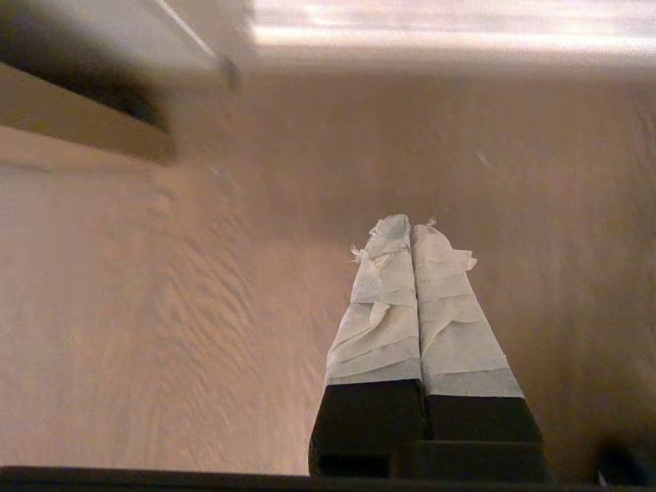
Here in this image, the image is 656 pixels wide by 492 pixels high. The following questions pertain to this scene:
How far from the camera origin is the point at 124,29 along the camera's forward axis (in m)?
0.417

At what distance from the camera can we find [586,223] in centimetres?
55.6

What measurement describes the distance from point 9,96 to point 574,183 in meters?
0.582

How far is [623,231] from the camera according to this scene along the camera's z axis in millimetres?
554

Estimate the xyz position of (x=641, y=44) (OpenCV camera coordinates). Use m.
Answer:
(0.353, -0.228, 0.474)

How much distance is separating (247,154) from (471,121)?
11.27 inches

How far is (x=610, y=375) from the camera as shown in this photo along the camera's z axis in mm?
570

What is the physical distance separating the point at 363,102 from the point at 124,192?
324 millimetres

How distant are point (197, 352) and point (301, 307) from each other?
0.495ft

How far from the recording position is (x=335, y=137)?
56.6 centimetres

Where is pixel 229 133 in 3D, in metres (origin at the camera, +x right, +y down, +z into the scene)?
(-0.123, -0.141, 0.573)

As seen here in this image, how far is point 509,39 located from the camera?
483 mm

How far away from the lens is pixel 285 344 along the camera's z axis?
59.2 cm

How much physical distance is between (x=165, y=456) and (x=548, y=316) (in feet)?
1.806

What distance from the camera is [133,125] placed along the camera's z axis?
0.478m

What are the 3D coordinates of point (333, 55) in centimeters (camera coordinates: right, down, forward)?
(0.8, -22.4, 52.6)

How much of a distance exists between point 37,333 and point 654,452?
0.853m

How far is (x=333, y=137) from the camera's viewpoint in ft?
1.857
